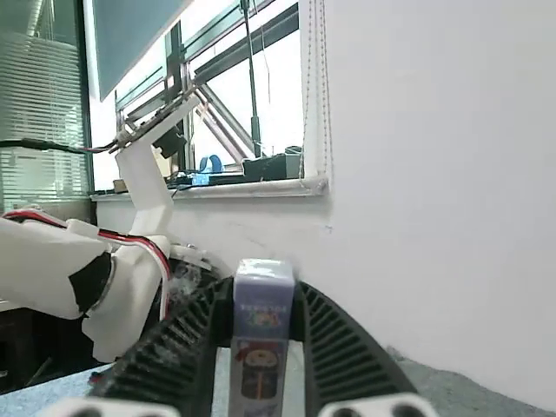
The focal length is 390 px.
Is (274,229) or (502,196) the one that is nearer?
(502,196)

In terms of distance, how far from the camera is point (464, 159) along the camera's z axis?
49.3cm

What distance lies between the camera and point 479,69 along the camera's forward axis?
0.47 meters

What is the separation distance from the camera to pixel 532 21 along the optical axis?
1.390ft

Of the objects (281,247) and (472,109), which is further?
(281,247)

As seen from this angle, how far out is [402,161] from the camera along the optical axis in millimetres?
567

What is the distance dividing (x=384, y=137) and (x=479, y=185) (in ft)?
0.54

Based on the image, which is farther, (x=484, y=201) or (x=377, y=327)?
(x=377, y=327)

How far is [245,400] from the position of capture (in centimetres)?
12.5

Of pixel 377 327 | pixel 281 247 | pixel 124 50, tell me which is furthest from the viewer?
pixel 124 50

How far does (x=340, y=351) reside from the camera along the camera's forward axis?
9.4 cm

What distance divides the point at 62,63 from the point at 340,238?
2087 millimetres

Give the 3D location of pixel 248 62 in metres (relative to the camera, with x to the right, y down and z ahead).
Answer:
(-0.125, -0.477, 1.279)

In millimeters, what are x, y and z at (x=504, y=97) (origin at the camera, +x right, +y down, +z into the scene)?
(251, -128, 453)

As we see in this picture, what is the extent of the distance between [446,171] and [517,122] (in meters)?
0.10

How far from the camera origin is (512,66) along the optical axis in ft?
1.46

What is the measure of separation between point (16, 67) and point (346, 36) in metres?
2.01

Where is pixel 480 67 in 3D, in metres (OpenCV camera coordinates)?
(0.234, -0.170, 0.472)

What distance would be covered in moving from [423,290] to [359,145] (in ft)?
0.80

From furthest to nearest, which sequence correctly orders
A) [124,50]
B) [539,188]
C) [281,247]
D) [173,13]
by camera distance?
[124,50], [173,13], [281,247], [539,188]

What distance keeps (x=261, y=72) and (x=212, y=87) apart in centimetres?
36.9

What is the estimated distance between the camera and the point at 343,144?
66.1 cm

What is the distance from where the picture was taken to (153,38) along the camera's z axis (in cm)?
138.1
